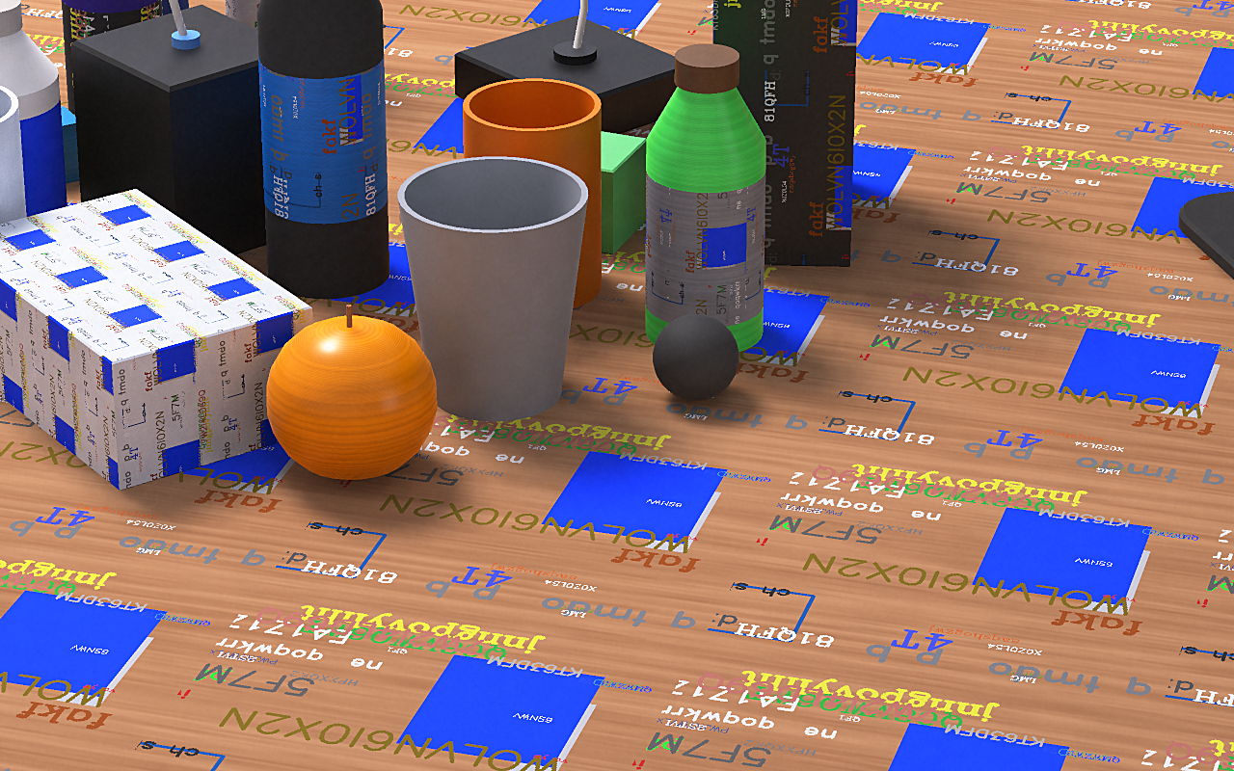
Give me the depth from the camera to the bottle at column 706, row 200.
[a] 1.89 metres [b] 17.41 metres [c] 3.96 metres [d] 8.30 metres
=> [a]
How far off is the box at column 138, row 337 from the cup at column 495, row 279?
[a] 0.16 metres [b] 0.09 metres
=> [a]
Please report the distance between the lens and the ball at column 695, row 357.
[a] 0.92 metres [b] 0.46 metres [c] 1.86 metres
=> [c]
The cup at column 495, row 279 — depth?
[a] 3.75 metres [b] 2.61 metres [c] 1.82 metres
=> [c]
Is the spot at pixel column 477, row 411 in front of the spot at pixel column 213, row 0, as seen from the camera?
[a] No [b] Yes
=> [b]
